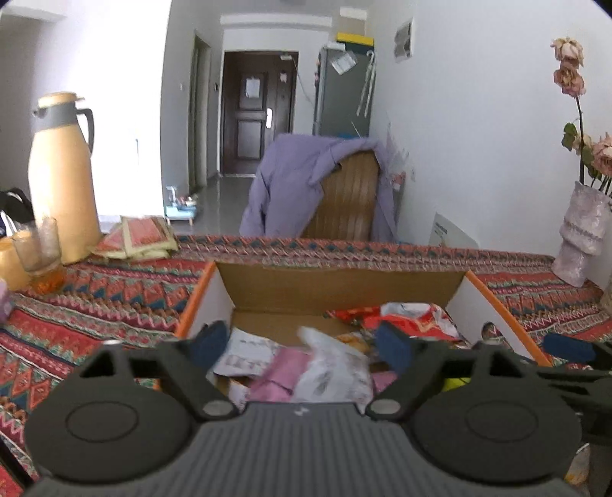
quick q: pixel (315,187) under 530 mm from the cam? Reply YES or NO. NO
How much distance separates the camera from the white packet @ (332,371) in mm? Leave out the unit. 213
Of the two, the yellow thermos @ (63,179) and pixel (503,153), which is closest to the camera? yellow thermos @ (63,179)
